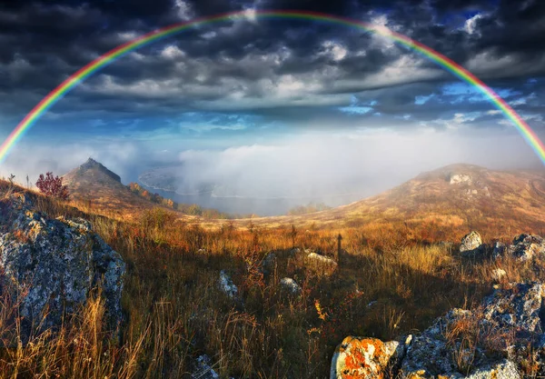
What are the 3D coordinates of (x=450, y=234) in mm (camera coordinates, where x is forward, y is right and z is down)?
(16266, 10627, 2663)

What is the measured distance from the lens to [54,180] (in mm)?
14461

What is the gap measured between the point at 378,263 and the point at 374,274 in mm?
1161

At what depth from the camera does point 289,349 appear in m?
4.39

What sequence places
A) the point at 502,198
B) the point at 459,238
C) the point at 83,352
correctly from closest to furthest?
1. the point at 83,352
2. the point at 459,238
3. the point at 502,198

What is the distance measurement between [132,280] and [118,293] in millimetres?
1427

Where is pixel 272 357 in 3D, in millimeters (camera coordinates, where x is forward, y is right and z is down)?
(4211, -7, 2603)

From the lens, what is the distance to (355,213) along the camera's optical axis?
91.9ft

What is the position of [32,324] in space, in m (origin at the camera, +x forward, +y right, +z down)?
(3.10, -2.74, 1.55)

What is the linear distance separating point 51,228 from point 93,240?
67 centimetres

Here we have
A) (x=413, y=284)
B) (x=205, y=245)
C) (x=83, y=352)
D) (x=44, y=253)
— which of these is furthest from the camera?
(x=205, y=245)

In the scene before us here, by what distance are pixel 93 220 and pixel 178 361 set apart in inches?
332

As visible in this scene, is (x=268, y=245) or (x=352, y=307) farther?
(x=268, y=245)

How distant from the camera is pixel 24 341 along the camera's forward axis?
123 inches

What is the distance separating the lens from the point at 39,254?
360 centimetres

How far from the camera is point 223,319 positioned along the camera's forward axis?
480cm

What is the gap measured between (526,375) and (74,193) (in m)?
27.0

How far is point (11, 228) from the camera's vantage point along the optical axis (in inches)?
148

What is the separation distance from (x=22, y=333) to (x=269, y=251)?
7.63m

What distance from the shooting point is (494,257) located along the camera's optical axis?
9.89 metres

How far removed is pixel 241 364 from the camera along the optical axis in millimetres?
3812

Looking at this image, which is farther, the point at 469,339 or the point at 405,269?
the point at 405,269

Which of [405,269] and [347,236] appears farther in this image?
[347,236]
